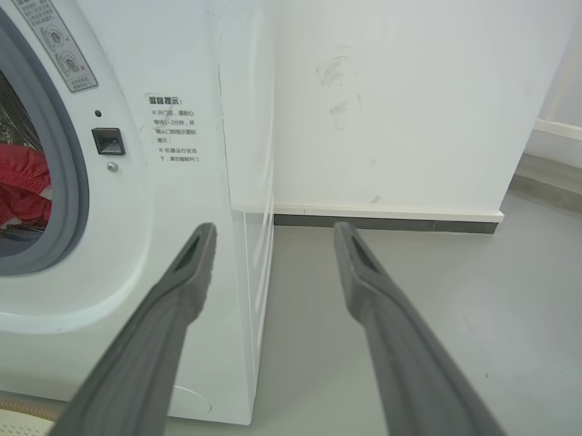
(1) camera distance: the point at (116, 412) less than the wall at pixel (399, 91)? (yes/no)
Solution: yes
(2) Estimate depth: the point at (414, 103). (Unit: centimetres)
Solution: Maybe 74.6cm.
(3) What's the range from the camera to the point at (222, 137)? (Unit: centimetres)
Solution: It's about 21.2cm away.
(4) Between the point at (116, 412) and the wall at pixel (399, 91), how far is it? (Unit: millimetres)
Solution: Roughly 815mm.
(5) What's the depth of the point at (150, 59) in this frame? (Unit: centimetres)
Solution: 18.2cm.
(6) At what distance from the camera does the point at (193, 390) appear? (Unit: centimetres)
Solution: The depth is 41.5cm.
